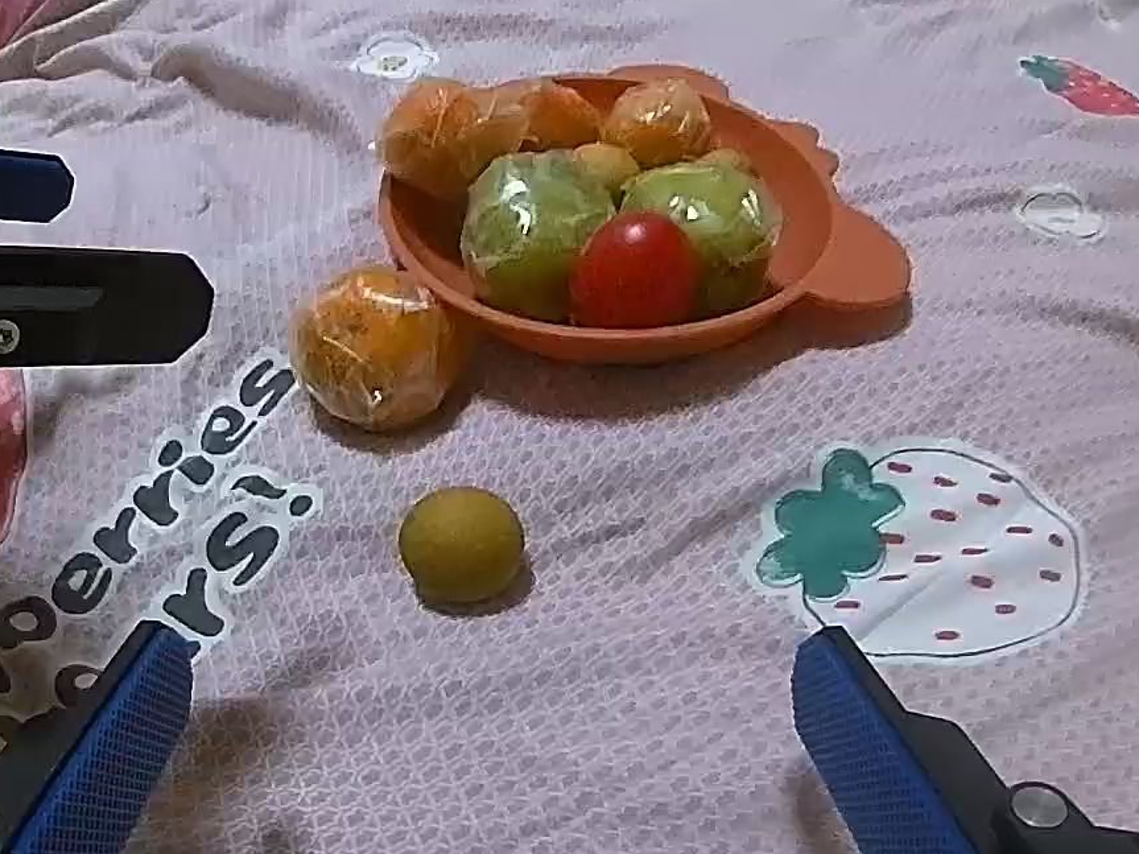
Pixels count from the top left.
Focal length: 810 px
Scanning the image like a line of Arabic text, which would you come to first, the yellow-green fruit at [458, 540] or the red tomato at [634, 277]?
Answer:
the red tomato
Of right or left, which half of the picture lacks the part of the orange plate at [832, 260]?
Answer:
left
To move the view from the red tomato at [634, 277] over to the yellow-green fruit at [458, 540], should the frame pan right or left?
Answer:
left
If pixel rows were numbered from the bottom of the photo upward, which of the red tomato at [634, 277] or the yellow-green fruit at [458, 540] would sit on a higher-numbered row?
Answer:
the red tomato
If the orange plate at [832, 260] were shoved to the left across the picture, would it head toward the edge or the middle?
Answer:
the middle
